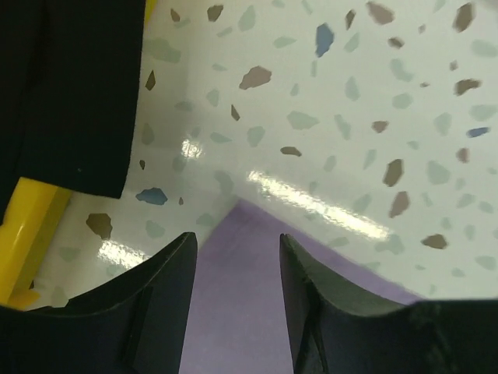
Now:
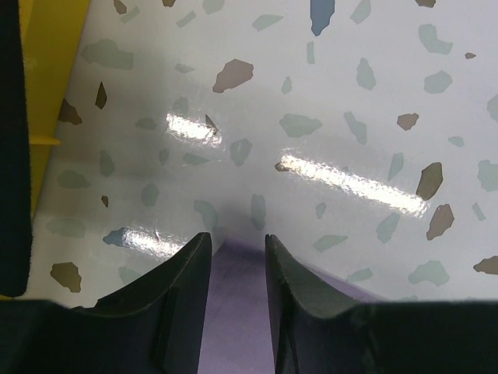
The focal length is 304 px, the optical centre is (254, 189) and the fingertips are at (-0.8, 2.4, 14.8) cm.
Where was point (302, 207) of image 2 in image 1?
[299, 184]
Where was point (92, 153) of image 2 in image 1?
[138, 124]
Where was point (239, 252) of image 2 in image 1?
[246, 215]
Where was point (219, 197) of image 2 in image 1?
[236, 170]
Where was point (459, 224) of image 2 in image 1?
[412, 207]
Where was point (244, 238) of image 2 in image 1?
[252, 204]
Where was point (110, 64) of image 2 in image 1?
[161, 57]
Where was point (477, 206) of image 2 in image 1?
[426, 195]
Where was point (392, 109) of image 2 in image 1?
[369, 116]
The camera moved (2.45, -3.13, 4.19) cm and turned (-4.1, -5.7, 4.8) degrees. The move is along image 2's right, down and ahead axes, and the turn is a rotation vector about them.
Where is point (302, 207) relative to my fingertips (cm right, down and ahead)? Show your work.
Same point in image 1: (299, 184)
Lens distortion: small
Without the rotation = (299, 184) rotated by (4.1, 5.7, -4.8) degrees = (329, 157)
Parallax in y = 157 − 207 = -50 px
Pixels from centre = 157 − 189 = -32 px
Depth = (focal length × move down − pixels from centre × move ahead) / parallax = (304 × (-3.13) − (-32) × 4.19) / (-50) = (-951.52 − (-134.08)) / (-50) = -817.44 / (-50) = 16.3 cm
Right of the camera = (x − centre x) × depth / focal length = (302 − 254) × 16.3 / 304 = 2.6 cm
Down from the camera = (y − centre y) × depth / focal length = (207 − 189) × 16.3 / 304 = 1.0 cm
Offset = (right, down, depth) − fingertips = (2.6, 1.0, 16.3) − (-0.8, 2.4, 14.8) = (3.4, -1.4, 1.5) cm
Between the fingers? no
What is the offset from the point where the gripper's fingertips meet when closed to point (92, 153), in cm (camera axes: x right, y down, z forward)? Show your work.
Same point in image 1: (138, 124)
Lens distortion: small
Without the rotation = (138, 124) rotated by (4.1, 5.7, -4.8) degrees = (164, 112)
Parallax in x = 164 − 92 = 72 px
Pixels from centre = 164 − 254 = -90 px
Depth = (focal length × move right − pixels from centre × move ahead) / parallax = (304 × 2.45 − (-90) × 4.19) / 72 = (744.8 − (-377.1)) / 72 = 1121.9 / 72 = 15.6 cm
Right of the camera = (x − centre x) × depth / focal length = (92 − 254) × 15.6 / 304 = -8.3 cm
Down from the camera = (y − centre y) × depth / focal length = (153 − 189) × 15.6 / 304 = -1.8 cm
Offset = (right, down, depth) − fingertips = (-8.3, -1.8, 15.6) − (-0.8, 2.4, 14.8) = (-7.5, -4.2, 0.8) cm
Between the fingers? no
